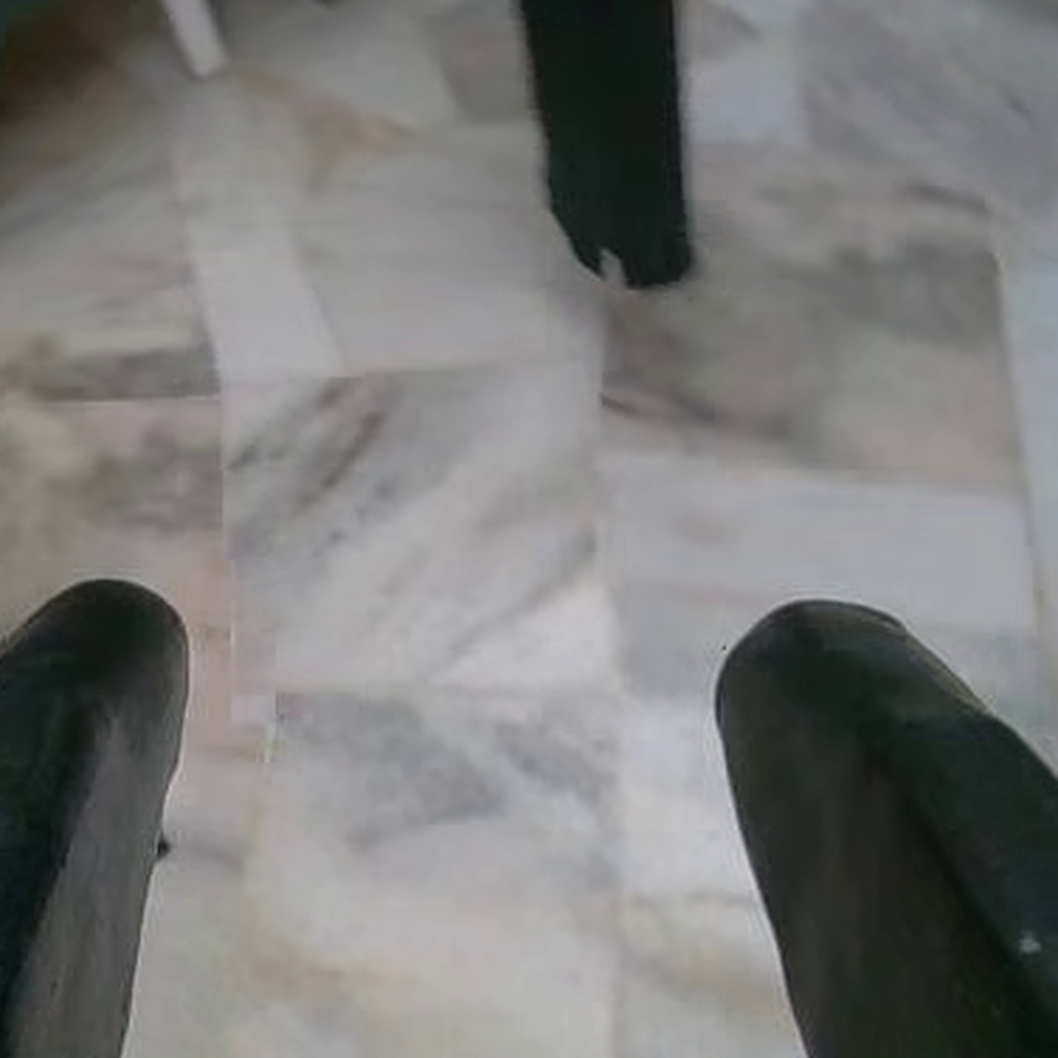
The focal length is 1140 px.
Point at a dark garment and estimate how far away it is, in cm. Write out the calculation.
Position in the image: (631, 209)
Opposite edges: (537, 111), (678, 102)
Apparent span = √((678 − 537)² + (111 − 102)²) = 141 px
Physical span ≈ 9.5 cm
Depth = focal length × physical span ÷ apparent span = 1140 × 9.5 ÷ 141 = 76.8 cm
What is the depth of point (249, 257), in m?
1.122
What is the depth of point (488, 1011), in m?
0.735
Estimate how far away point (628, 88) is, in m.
0.766
